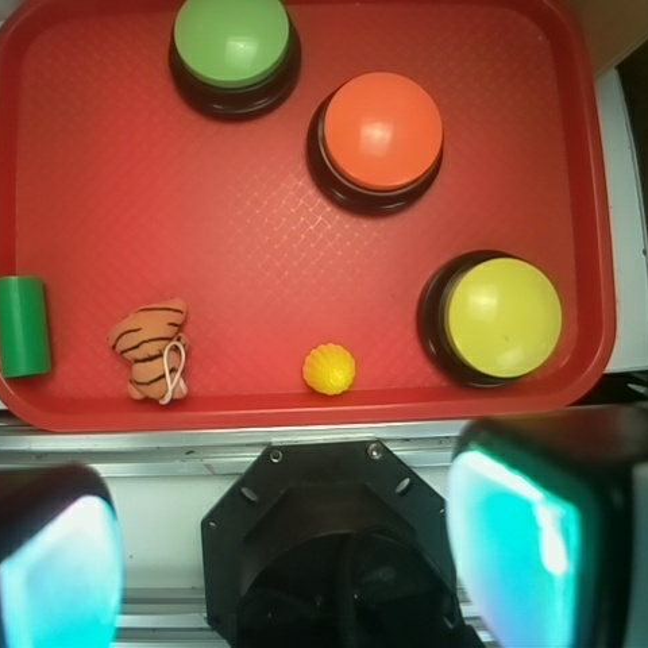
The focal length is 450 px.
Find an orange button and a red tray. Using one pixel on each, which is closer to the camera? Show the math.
Orange button: pixel (382, 132), depth ~ 26.3 cm
Red tray: pixel (81, 162), depth ~ 29.6 cm
Comparison: 26.3 < 29.6
Closer: orange button
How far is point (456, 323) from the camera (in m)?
0.262
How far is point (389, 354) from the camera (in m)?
0.294
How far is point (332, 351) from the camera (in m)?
0.282
